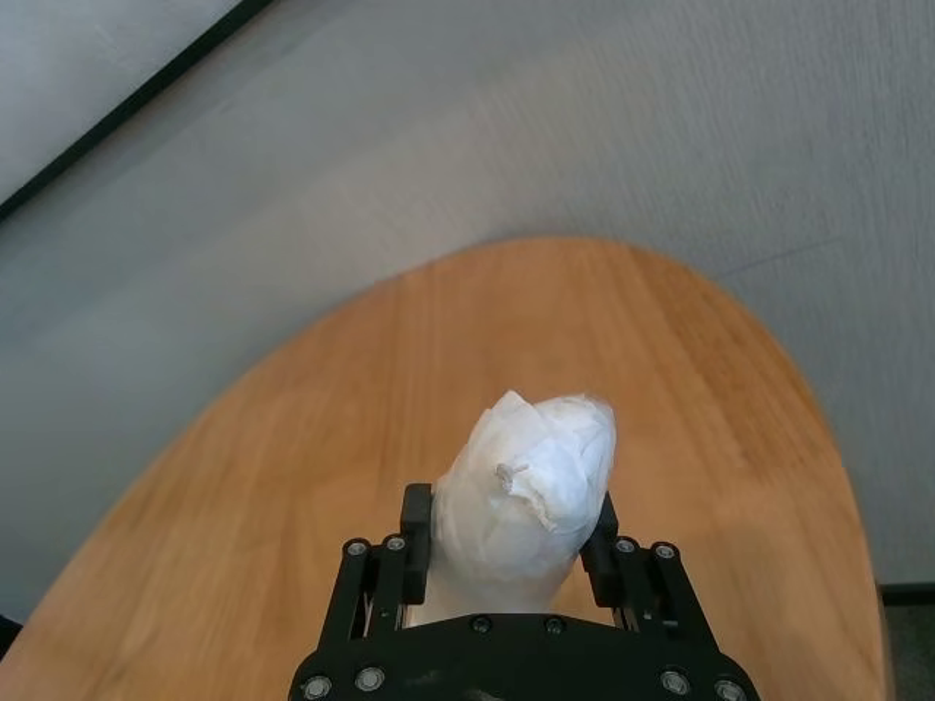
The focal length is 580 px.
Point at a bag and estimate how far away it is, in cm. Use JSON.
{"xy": [533, 468], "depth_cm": 12.7}
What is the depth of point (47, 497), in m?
1.161
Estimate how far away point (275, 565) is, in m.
0.355
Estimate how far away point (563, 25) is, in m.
0.388
